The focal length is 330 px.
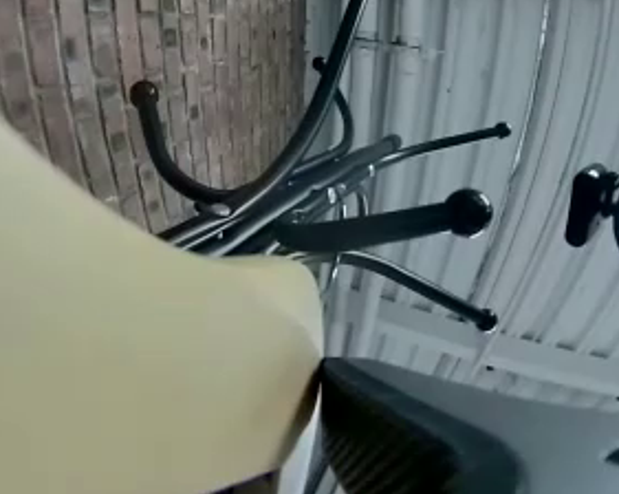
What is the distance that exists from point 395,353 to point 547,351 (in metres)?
1.030

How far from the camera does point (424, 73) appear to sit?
1.393 m

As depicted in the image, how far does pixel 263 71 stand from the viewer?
3.217ft

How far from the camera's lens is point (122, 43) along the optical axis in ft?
1.666

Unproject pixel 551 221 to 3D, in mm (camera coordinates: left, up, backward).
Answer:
(-1051, 81, -1286)

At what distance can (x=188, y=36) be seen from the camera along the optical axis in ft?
2.136

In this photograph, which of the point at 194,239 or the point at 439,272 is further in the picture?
the point at 439,272

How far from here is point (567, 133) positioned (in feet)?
4.129

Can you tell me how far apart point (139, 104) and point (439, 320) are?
2.166m

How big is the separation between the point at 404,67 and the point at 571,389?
7.604 feet

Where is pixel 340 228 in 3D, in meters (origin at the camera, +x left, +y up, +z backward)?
(-0.015, 0.009, -0.160)

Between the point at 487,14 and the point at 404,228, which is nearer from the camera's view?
the point at 404,228

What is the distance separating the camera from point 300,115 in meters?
1.334

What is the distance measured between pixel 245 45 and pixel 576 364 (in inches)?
94.49

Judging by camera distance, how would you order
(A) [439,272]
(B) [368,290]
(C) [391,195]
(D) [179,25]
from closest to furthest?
(D) [179,25]
(C) [391,195]
(B) [368,290]
(A) [439,272]

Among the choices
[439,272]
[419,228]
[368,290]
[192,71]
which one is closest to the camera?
[419,228]

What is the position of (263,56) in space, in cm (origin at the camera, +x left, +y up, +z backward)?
(14.5, 61.3, -95.2)

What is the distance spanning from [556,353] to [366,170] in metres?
2.181

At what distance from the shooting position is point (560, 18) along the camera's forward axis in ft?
3.374

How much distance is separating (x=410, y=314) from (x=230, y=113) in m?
1.711

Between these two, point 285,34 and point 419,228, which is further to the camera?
point 285,34

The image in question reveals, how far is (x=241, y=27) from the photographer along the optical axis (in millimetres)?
808

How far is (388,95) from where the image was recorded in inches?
46.80
